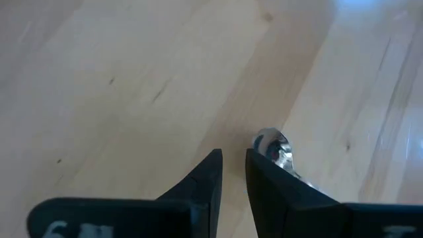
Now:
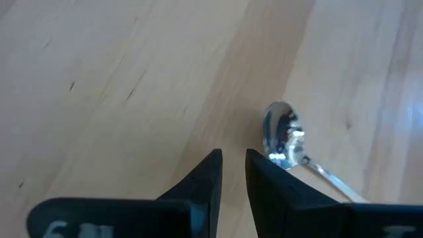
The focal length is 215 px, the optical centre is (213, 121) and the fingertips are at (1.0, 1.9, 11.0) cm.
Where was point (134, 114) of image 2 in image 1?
[156, 117]
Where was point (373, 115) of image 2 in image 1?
[371, 142]
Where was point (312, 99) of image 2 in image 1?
[313, 123]
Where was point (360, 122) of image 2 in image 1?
[358, 147]
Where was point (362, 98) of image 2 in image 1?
[362, 126]
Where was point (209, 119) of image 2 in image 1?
[217, 132]
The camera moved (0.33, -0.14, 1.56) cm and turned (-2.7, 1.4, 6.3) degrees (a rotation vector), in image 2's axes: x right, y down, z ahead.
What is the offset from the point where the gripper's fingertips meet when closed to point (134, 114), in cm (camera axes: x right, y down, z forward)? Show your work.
In image 1: (156, 117)
Lens distortion: small
With the camera's turn undone = (156, 117) rotated by (2.7, -1.4, -6.3) degrees = (150, 113)
Parallax in x = 150 - 134 = 16 px
Pixels from centre = 150 - 213 = -63 px
Depth = (focal length * move right - pixels from centre * move ahead) / parallax = (215 * 0.33 - (-63) * 1.56) / 16 = (70.95 - (-98.28)) / 16 = 169.23 / 16 = 10.6 cm
Right of the camera = (x - centre x) * depth / focal length = (134 - 213) * 10.6 / 215 = -3.9 cm
Down from the camera = (y - centre y) * depth / focal length = (114 - 121) * 10.6 / 215 = -0.3 cm
Offset = (right, down, depth) - fingertips = (-3.9, -0.3, 10.6) - (1.0, 1.9, 11.0) = (-4.9, -2.2, -0.4) cm
Would the fingertips close on that exact spot? no
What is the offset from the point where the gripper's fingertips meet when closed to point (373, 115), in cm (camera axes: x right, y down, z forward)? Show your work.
In image 1: (371, 142)
Lens distortion: small
With the camera's turn undone = (371, 142) rotated by (2.7, -1.4, -6.3) degrees = (364, 115)
Parallax in x = 364 - 373 = -9 px, too small to triangulate
Depth by eye ~ 17.6 cm
Right of the camera ~ 13.3 cm
Down from the camera ~ -0.5 cm
Offset = (right, down, depth) - fingertips = (13.3, -0.5, 17.6) - (1.0, 1.9, 11.0) = (12.3, -2.4, 6.6) cm
Would the fingertips close on that exact spot? no
